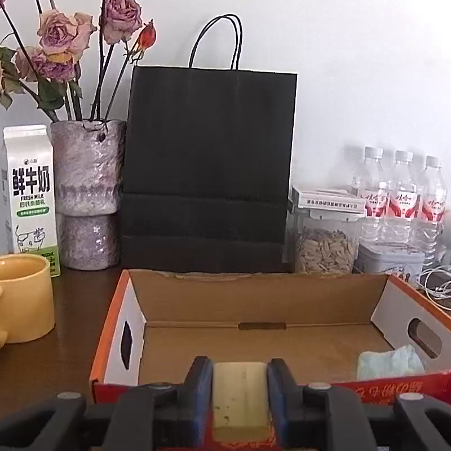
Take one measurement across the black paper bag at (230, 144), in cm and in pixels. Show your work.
Real span ~ 24.6 cm
Edges: (127, 137), (290, 149)
Span in the image = sqrt((290 - 127)**2 + (149 - 137)**2) = 163 px
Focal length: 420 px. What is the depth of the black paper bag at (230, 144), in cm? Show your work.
Depth = focal length * real span / span in the image = 420 * 24.6 / 163 = 63.4 cm
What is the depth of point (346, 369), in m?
0.428
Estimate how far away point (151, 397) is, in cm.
9.1
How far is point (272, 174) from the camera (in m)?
0.622
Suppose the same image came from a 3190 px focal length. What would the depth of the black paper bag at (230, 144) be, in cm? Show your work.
Depth = focal length * real span / span in the image = 3190 * 24.6 / 163 = 481.4 cm
